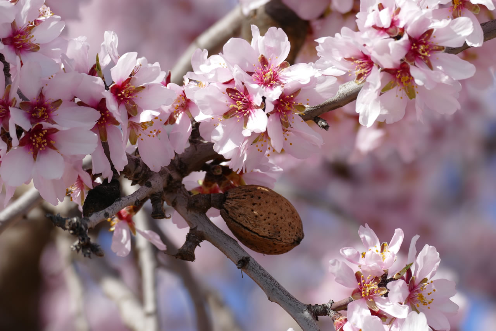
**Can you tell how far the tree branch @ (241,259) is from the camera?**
Maybe 222 millimeters.

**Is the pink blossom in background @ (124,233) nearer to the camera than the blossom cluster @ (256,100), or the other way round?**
The nearer one is the blossom cluster.

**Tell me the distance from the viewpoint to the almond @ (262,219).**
The depth is 239 millimeters.

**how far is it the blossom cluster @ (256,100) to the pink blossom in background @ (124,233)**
Somewhere around 84 millimeters.

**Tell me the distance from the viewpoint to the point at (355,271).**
237 millimeters, roughly.

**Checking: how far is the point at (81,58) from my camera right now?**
Estimated at 230 millimeters.

